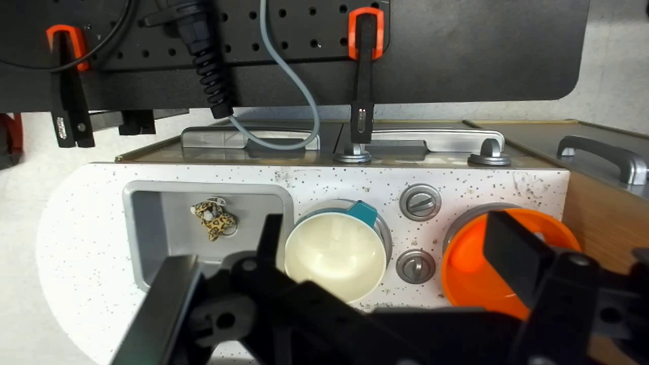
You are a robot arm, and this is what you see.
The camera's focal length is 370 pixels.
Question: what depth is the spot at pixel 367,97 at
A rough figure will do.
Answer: 0.31m

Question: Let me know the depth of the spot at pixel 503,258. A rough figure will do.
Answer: 0.14m

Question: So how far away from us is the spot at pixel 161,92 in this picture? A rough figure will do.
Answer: 0.36m

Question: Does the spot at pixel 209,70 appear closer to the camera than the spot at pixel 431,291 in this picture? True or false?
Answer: true

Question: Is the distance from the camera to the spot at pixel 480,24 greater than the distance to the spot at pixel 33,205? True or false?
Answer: false

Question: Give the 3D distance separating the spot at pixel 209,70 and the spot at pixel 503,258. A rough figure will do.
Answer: 0.29m

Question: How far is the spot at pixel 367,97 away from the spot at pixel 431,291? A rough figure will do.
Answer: 0.33m

